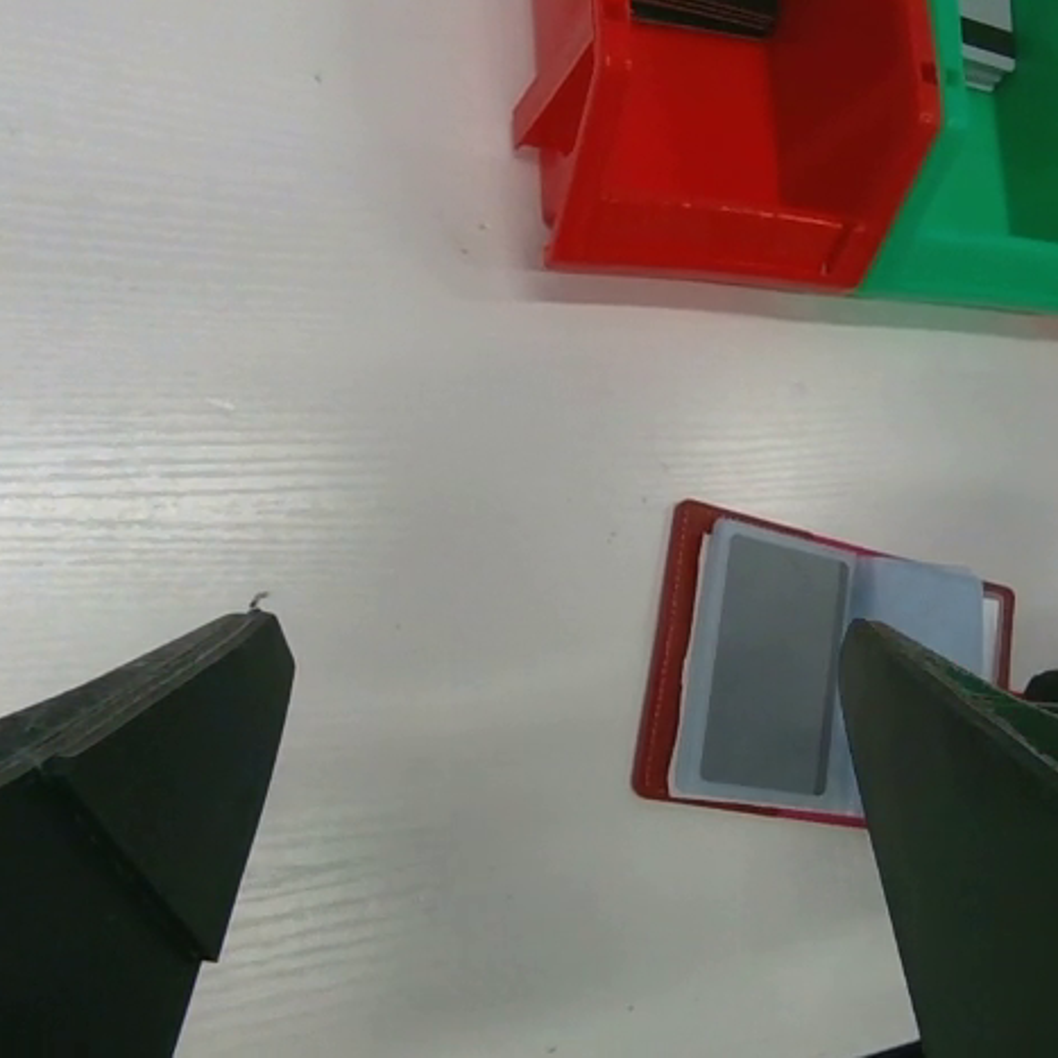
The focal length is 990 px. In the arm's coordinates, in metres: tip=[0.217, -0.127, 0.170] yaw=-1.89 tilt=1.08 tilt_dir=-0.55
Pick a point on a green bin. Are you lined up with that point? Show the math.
Green bin: pixel (1054, 173)
Spot straight below the gripper: (366, 649)
Gap right in the image: about 0.270 m
Gap up in the image: about 0.200 m
Image right, in the arm's axes = (cos(yaw), sin(yaw)) = (cos(-1.89), sin(-1.89)) = (-0.314, -0.949)
Image up, in the arm's axes = (-sin(yaw), cos(yaw)) = (0.949, -0.314)
Move = gap right * image right + gap up * image up = 0.270 * (-0.314, -0.949) + 0.200 * (0.949, -0.314) = (0.105, -0.319) m
Target = tip + move = (0.217, -0.127) + (0.105, -0.319) = (0.322, -0.446) m
Distance to move = sqrt(0.105^2 + (-0.319)^2) = 0.336 m
Lined up (within 0.02 m)? 0.336 >= 0.02, so no
